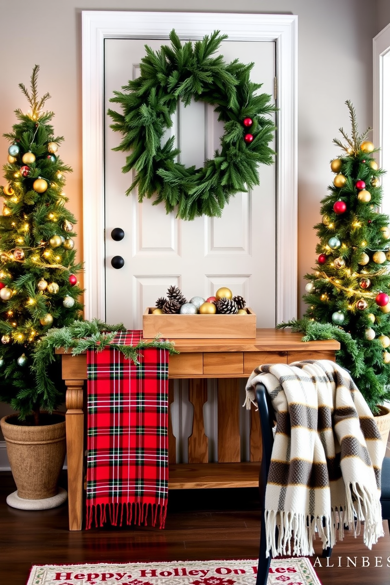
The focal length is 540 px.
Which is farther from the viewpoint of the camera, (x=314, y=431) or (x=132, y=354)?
(x=132, y=354)

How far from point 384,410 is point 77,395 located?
145 centimetres

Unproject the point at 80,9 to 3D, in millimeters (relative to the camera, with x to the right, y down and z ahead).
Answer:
(-607, -1504, 2881)

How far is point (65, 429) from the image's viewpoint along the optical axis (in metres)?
2.58

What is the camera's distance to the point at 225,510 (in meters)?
2.54

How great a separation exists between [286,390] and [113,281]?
5.23 feet

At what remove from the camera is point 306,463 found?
148 cm

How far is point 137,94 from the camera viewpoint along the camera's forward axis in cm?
269

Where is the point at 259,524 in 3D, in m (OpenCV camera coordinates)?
(0.28, 1.01, 2.37)

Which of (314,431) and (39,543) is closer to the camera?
(314,431)

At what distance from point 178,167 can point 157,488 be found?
1551mm

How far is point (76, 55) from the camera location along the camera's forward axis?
2.88 m

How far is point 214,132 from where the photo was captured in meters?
2.89

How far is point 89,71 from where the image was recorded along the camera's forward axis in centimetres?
286

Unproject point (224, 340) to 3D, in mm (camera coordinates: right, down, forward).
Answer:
(132, 212, 2402)

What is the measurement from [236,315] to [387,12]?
5.94 feet

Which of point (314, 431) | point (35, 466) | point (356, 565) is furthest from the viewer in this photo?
point (35, 466)

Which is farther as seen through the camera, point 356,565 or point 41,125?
point 41,125

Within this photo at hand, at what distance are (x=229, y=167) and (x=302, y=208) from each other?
0.52 meters

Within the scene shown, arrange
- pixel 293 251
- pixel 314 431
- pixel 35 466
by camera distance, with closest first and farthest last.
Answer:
pixel 314 431
pixel 35 466
pixel 293 251

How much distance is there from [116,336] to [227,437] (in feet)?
2.88

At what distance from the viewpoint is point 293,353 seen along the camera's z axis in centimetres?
236

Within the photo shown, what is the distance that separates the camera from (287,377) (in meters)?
1.56
